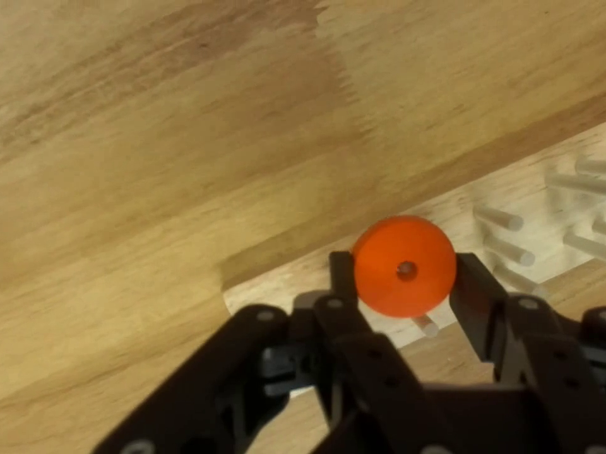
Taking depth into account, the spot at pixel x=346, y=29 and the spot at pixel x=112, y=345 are 0.157 meters apart.
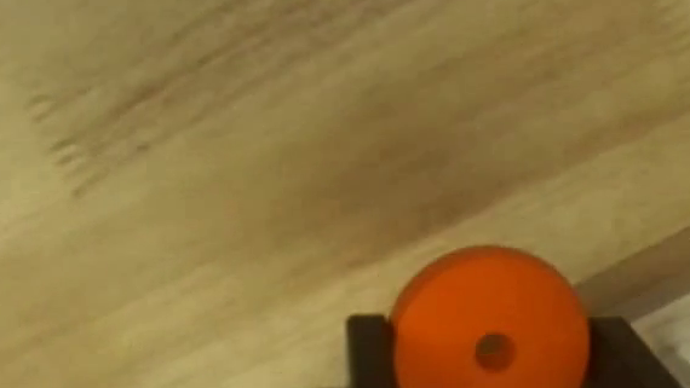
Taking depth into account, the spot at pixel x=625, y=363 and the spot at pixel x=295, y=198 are 0.079 meters apart.
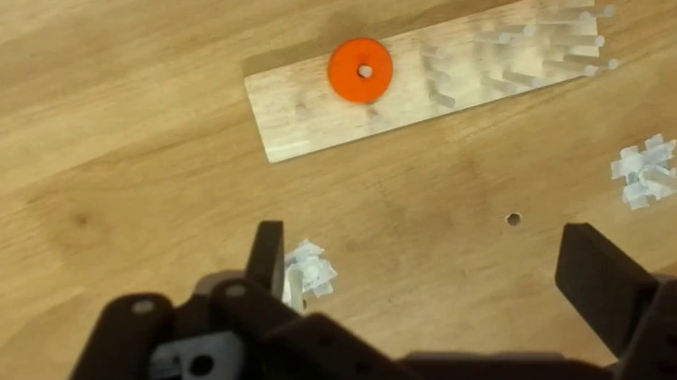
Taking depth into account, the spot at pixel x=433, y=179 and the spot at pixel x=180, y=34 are 0.182 meters apart.
